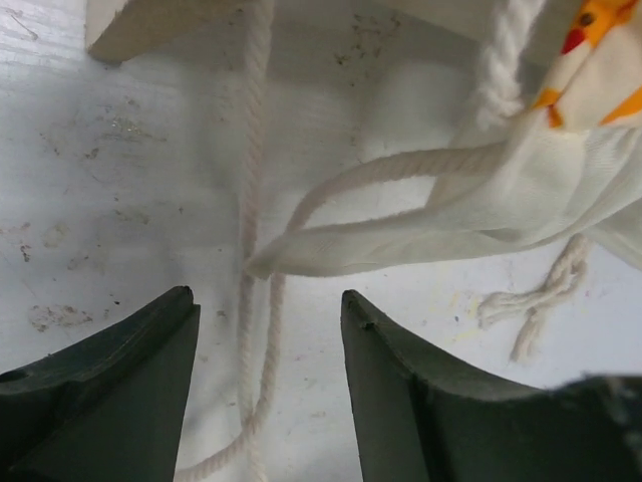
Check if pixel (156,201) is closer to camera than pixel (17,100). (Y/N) N
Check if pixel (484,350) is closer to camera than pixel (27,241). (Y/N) N
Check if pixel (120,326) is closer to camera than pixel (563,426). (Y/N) N
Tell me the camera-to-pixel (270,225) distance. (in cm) 19.3 centimeters.
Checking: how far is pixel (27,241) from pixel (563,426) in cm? Somewhere around 16.3 centimeters.
